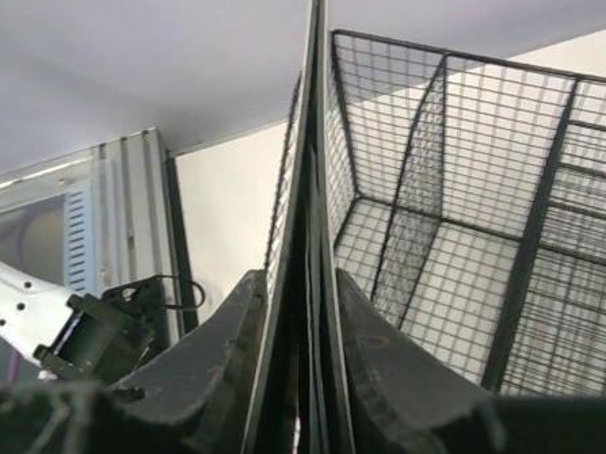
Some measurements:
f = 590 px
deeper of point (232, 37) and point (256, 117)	Point (256, 117).
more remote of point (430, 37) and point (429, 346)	Point (430, 37).
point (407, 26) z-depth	0.71 m.
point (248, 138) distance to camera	0.73 m.
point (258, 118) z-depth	0.79 m.
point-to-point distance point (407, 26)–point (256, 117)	0.23 m.
